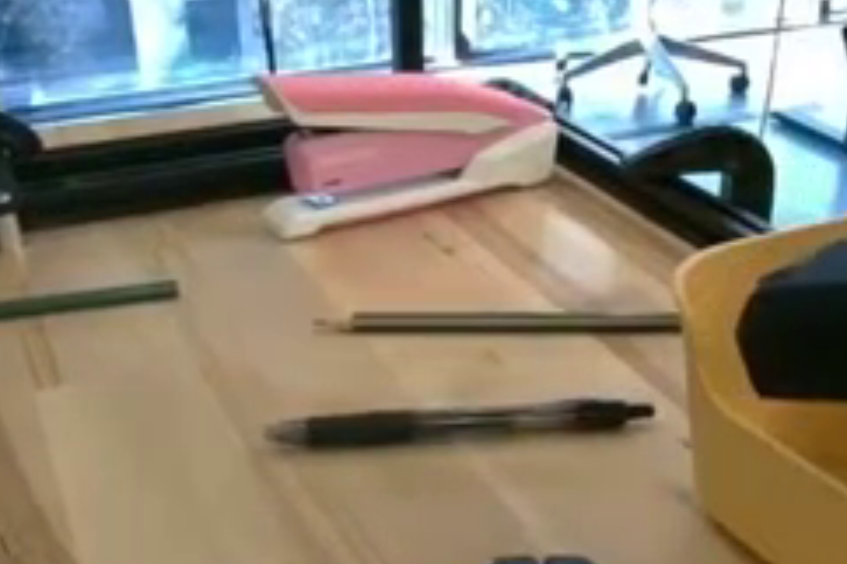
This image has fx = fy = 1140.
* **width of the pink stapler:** 0.068 m.
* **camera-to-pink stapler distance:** 0.589 m.
